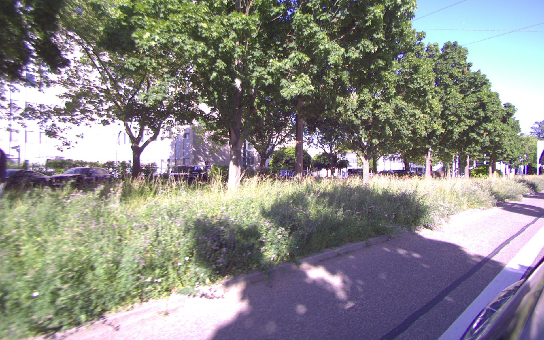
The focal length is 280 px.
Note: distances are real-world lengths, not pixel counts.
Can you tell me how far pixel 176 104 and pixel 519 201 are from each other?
55.0ft

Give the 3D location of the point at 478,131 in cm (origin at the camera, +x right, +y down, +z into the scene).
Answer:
(1961, -315, 2630)

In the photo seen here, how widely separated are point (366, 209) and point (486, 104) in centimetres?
2645

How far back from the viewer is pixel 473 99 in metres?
24.0

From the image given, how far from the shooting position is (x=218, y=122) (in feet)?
40.4

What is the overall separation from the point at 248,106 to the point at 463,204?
29.8ft

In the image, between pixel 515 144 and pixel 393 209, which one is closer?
pixel 393 209

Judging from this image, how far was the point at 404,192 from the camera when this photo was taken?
736 cm

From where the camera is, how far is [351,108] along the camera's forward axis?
1818 centimetres

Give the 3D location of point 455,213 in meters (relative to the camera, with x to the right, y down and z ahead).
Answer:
(5.91, 1.42, 8.87)

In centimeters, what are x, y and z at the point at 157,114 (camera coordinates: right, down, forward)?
(-485, -221, 1229)

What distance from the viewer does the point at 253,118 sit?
545 inches

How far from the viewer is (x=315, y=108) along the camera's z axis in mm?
14094

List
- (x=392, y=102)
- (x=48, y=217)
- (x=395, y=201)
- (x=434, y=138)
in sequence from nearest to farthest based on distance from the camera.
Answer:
1. (x=48, y=217)
2. (x=395, y=201)
3. (x=392, y=102)
4. (x=434, y=138)

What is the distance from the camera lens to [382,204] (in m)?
6.57

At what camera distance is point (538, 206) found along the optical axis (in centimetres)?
1173

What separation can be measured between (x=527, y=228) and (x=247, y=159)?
120ft

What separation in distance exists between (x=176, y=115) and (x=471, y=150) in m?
37.4

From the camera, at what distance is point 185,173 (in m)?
21.8

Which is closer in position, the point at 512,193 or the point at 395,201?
the point at 395,201

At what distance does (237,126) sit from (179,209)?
810 cm

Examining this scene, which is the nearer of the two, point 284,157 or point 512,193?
point 512,193

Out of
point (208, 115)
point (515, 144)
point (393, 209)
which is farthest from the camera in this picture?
point (515, 144)
